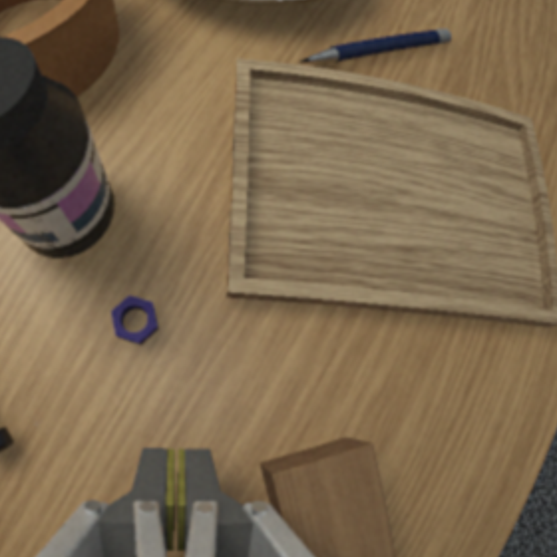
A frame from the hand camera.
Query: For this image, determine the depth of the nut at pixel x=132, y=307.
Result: 17.4 centimeters
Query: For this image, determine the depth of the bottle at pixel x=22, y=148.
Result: 11.1 centimeters
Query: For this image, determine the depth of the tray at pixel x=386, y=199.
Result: 20.7 centimeters
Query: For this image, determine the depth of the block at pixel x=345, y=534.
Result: 14.3 centimeters
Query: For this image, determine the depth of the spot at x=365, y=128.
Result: 21.4 centimeters
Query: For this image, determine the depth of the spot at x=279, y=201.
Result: 19.7 centimeters
